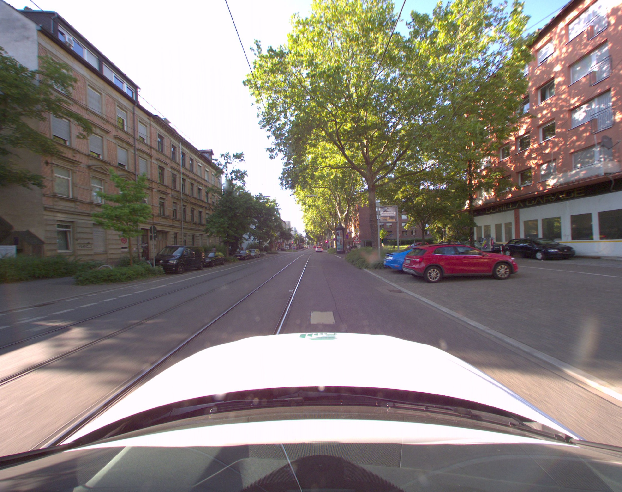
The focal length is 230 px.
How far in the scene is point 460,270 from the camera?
9.20 meters

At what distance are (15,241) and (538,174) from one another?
3477 cm

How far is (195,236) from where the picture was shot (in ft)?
105

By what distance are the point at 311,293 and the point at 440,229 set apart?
153 feet

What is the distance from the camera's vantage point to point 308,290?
793cm

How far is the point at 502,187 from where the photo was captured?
21.2 m

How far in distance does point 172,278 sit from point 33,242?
825 cm

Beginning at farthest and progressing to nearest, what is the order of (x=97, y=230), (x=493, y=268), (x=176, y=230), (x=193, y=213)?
1. (x=193, y=213)
2. (x=176, y=230)
3. (x=97, y=230)
4. (x=493, y=268)

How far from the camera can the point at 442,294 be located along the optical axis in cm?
725

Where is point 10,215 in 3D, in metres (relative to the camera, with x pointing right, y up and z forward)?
(-18.28, 1.74, 13.94)

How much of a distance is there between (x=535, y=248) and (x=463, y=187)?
628cm

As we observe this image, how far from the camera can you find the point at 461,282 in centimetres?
896

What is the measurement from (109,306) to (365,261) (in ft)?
42.3

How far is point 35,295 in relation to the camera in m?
8.78

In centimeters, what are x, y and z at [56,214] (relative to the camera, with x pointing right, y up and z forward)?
(-1638, 187, 1471)

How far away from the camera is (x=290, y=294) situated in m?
7.22

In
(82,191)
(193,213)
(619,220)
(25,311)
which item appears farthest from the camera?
(193,213)

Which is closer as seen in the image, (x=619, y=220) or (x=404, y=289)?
(x=404, y=289)

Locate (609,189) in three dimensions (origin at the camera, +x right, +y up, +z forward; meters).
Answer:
(15.82, 2.92, 12.52)

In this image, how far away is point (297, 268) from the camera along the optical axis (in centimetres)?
1596

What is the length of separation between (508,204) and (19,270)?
109 ft

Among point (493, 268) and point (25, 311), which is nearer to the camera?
point (25, 311)
